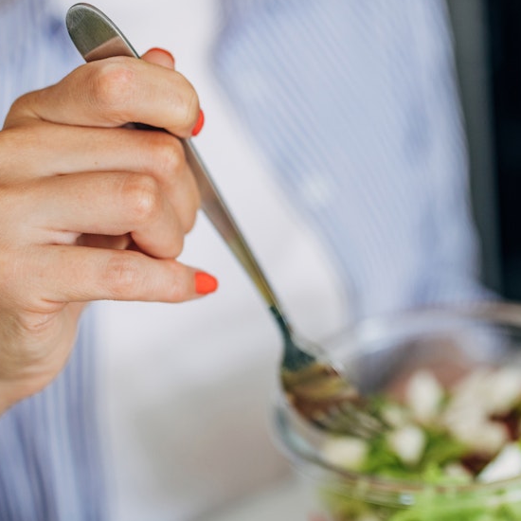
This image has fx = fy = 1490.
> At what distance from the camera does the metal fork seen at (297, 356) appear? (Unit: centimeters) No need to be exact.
64 cm
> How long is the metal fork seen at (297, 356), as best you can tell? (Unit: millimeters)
218 mm
